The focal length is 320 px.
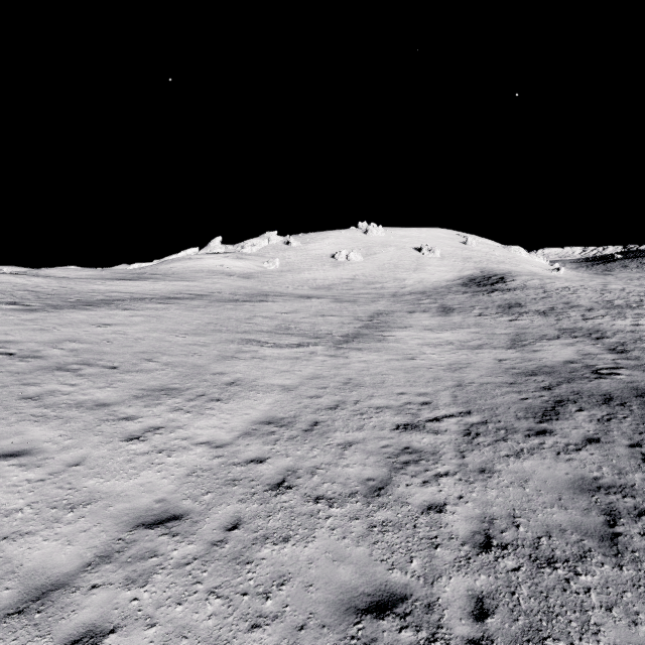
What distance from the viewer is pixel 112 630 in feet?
13.8

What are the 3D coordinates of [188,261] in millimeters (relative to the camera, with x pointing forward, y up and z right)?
(66312, 12537, -27458)

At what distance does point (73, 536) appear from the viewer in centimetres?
553

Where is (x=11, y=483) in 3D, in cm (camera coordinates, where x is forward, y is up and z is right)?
(651, -325, -628)

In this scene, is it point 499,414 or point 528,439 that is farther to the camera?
point 499,414

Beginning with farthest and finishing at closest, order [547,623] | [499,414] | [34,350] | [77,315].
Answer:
[77,315], [34,350], [499,414], [547,623]

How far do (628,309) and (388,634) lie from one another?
122 feet

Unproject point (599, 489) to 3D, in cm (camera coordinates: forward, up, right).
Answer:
(707, -365, 606)

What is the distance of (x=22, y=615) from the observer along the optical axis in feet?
14.3

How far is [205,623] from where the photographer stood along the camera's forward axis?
4332 mm

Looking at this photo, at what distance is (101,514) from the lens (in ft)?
19.8

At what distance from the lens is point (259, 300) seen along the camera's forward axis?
3250 cm

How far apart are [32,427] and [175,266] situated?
198 ft

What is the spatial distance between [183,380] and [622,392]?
654 inches

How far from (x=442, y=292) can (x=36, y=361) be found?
48.4 m

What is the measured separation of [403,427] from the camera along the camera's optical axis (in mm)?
9773

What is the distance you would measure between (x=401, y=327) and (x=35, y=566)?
22616mm

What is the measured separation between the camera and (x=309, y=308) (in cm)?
3053

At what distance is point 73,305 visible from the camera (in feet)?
72.4

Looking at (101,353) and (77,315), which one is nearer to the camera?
(101,353)

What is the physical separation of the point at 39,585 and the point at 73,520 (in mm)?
1195

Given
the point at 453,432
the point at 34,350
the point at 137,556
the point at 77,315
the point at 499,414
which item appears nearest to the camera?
the point at 137,556

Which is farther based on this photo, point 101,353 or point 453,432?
point 101,353
